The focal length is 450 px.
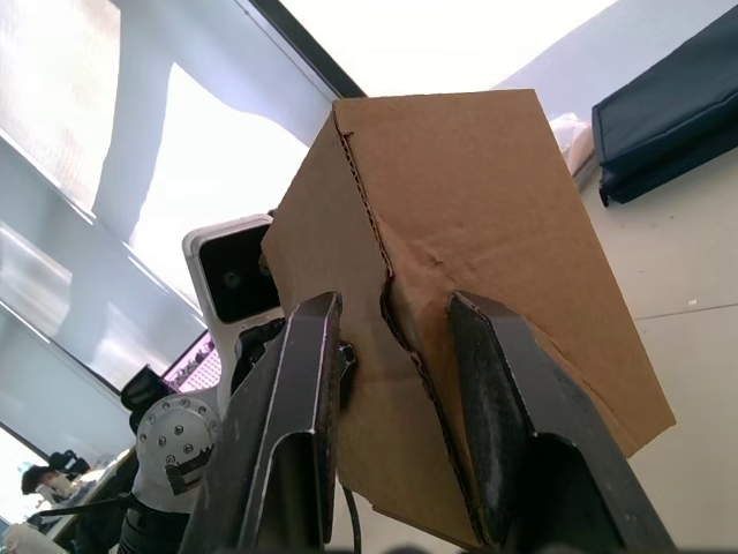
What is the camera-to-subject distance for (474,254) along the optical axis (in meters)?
0.109

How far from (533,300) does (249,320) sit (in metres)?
0.141

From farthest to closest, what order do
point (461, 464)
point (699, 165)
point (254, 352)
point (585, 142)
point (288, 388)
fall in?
1. point (585, 142)
2. point (699, 165)
3. point (254, 352)
4. point (461, 464)
5. point (288, 388)

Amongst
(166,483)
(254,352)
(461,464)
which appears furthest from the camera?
(166,483)

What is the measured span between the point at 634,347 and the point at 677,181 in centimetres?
40.6

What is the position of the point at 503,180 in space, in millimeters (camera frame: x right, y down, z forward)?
(36, -25, 121)

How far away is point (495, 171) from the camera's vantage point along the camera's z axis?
0.394 ft

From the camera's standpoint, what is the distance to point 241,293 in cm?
21.0

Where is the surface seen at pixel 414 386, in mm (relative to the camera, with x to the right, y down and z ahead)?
(10, 25, 99)

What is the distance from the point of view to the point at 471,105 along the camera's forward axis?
0.123m

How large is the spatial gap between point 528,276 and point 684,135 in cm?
42.0

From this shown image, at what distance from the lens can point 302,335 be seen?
2.95 inches

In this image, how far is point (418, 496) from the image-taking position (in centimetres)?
10.4

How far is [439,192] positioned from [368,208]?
20 millimetres

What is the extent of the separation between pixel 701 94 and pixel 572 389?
1.626 ft

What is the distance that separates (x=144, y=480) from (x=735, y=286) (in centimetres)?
38.6

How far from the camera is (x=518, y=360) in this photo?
6.8 cm

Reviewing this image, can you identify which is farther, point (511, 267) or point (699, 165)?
point (699, 165)

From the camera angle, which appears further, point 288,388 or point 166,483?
point 166,483

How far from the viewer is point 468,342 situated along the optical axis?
3.34 inches

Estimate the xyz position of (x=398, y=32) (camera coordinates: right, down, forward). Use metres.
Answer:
(0.060, -0.466, 0.875)

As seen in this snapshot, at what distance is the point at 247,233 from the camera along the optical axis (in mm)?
209

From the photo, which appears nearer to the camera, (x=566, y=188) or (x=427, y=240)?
(x=427, y=240)
